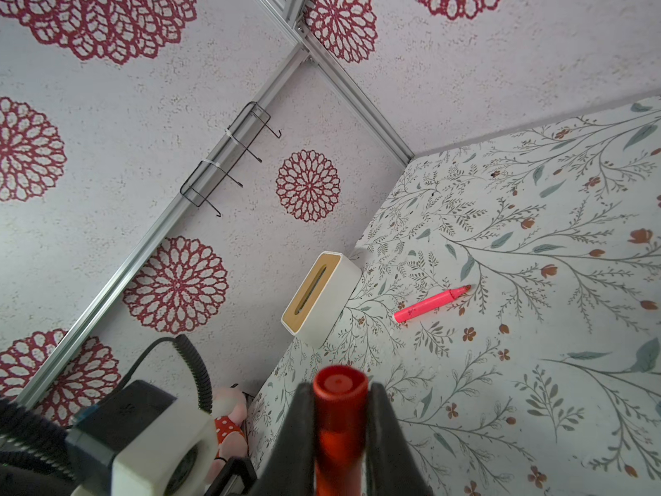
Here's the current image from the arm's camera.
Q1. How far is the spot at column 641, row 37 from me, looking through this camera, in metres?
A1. 0.30 meters

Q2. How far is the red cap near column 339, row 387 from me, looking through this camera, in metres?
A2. 0.08 meters

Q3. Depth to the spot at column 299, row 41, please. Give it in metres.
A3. 0.63 meters

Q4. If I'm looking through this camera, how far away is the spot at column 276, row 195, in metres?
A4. 0.69 meters

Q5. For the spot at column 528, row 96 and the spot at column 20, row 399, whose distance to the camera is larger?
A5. The spot at column 20, row 399

